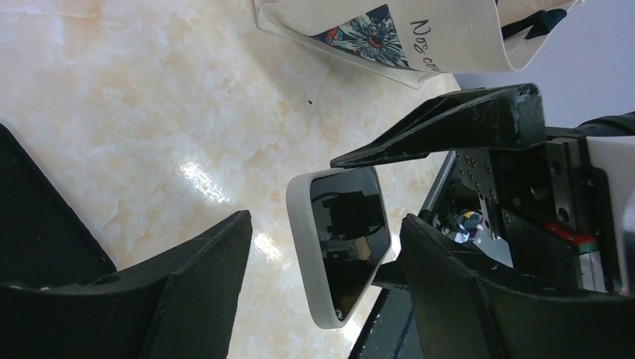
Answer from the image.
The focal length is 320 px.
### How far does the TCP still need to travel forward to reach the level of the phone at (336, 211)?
15 millimetres.

